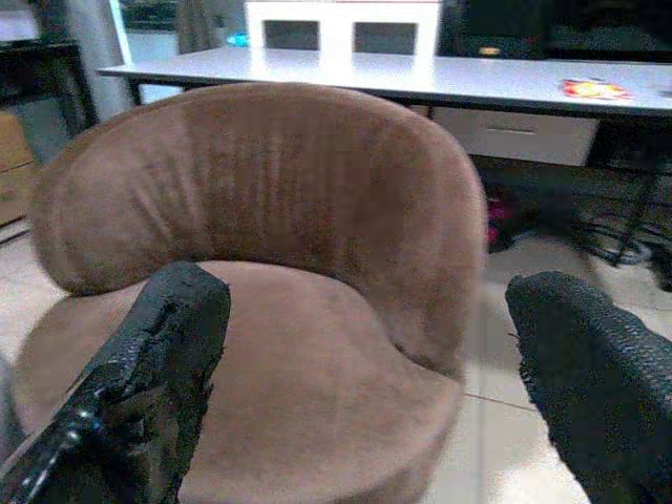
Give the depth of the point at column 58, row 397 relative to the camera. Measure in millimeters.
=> 603 mm or so.
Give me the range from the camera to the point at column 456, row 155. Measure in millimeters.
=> Approximately 674 mm.
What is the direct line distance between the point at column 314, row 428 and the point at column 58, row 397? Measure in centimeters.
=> Straight line: 37.0 cm.
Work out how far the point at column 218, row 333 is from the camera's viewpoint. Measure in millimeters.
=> Roughly 94 mm from the viewpoint.
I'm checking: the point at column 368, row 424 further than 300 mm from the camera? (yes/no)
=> Yes.
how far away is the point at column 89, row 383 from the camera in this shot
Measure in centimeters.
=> Depth: 6.2 cm.
